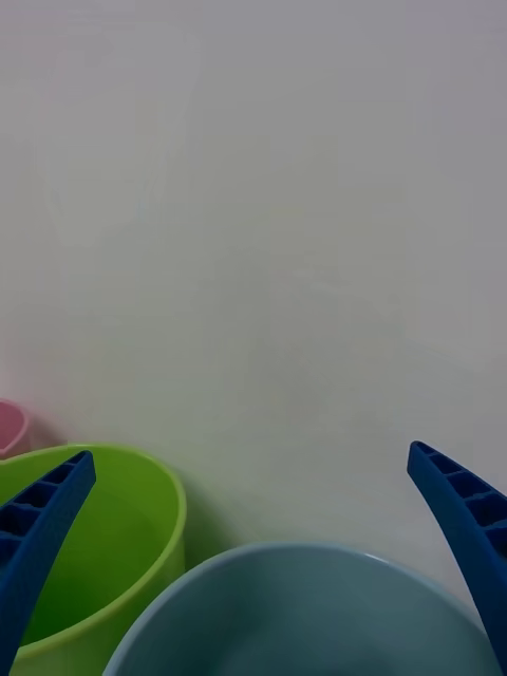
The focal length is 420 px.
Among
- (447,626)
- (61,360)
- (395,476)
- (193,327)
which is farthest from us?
(61,360)

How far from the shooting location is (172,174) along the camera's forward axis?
0.853 feet

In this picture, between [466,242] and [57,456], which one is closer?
[466,242]

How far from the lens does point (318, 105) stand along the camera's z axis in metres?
0.208

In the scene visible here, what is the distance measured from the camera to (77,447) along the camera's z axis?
1.046 feet

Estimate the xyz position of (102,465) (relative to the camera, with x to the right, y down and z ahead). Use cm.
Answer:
(-11.1, 9.5, 31.5)

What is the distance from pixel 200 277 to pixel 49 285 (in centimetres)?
15.8

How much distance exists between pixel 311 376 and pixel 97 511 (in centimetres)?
20.6

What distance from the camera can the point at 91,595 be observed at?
319 millimetres

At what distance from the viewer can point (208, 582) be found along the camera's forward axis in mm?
205

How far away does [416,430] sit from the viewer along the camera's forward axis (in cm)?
22.4

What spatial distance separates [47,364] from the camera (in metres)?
0.380

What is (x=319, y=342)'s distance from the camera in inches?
9.43

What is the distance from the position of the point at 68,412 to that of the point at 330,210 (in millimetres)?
299

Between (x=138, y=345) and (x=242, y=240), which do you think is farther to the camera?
(x=138, y=345)

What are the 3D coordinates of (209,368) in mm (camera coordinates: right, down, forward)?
(-27, 18, 284)

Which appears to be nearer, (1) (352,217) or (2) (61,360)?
(1) (352,217)

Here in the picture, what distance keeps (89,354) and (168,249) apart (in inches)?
5.01

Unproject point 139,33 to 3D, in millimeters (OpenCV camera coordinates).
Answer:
(-66, -185, 246)

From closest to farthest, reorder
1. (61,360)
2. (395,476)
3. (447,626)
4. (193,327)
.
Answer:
(447,626) < (395,476) < (193,327) < (61,360)

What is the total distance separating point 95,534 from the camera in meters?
0.322

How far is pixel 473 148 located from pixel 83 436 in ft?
1.194

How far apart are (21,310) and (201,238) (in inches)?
8.47
